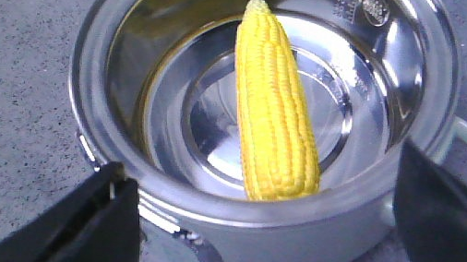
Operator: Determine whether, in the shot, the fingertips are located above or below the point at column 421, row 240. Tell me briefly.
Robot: The fingertips appear above the point at column 421, row 240 in the shot.
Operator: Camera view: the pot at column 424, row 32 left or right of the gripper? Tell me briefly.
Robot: Right, judging by the image.
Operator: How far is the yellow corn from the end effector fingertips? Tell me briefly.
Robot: About 18.4 centimetres.
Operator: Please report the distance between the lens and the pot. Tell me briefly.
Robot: Roughly 28.7 centimetres from the viewpoint.
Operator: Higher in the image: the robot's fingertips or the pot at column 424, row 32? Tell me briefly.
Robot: The pot at column 424, row 32 is higher in the image.
